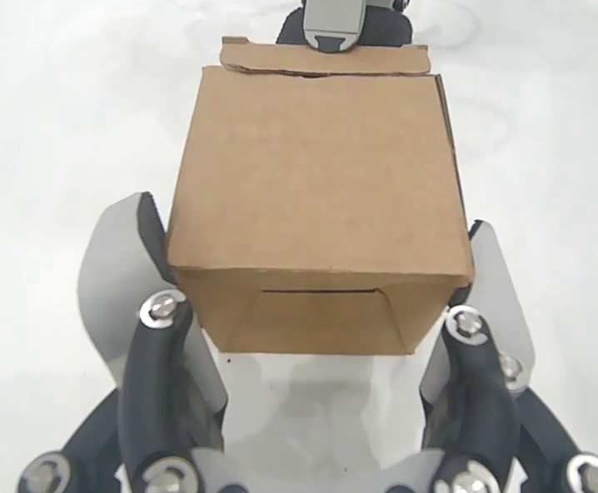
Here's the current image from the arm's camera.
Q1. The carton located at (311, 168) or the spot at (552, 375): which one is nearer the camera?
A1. carton located at (311, 168)

